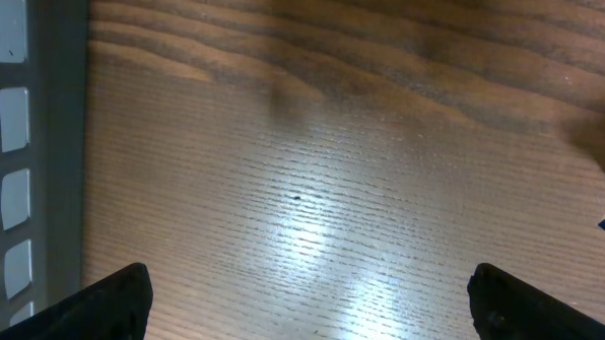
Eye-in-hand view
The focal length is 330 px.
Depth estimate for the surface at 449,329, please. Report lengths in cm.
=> 18.5 cm
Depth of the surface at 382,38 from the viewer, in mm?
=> 155 mm
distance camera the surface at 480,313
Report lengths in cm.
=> 8.7 cm
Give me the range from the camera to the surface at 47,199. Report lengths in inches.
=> 7.1 in
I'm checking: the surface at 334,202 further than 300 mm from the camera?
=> no
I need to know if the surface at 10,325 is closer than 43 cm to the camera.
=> yes
